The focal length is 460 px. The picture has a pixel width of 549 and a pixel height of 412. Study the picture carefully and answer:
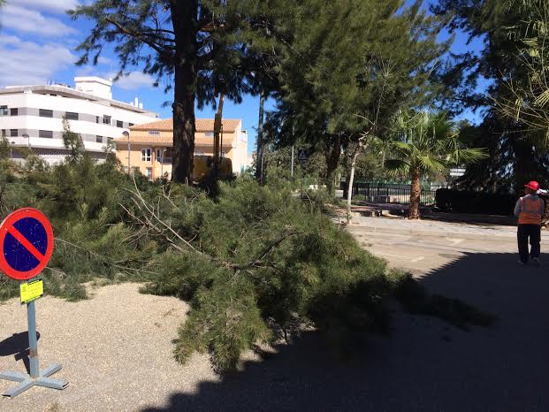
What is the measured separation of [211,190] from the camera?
8.63m

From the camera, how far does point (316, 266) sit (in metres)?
4.16

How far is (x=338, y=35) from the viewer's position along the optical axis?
9.86 m

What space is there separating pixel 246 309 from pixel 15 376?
189 cm

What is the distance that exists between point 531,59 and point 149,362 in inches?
566

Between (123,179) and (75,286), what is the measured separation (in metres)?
2.31

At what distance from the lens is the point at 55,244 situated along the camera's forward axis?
19.3 ft

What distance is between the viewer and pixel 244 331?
3861 mm

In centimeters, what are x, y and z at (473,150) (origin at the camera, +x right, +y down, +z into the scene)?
(699, -194, 1598)

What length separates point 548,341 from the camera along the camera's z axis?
467cm

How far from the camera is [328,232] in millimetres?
4395

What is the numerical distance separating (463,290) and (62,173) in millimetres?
6238

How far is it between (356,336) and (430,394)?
2.46 ft

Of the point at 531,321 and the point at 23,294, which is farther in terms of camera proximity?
the point at 531,321

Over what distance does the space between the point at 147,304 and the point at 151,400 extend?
7.15 feet

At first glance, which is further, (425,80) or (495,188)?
(495,188)

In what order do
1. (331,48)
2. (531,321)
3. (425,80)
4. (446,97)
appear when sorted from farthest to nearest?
1. (446,97)
2. (425,80)
3. (331,48)
4. (531,321)

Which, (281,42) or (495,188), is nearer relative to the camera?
(281,42)

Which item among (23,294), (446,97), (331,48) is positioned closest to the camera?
(23,294)

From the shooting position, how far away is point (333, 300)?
13.0 feet

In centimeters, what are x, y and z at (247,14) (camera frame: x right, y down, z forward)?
(-57, -396, 941)

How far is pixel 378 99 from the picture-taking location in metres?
14.9

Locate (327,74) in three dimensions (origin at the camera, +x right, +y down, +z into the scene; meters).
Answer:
(1.18, -2.93, 10.16)
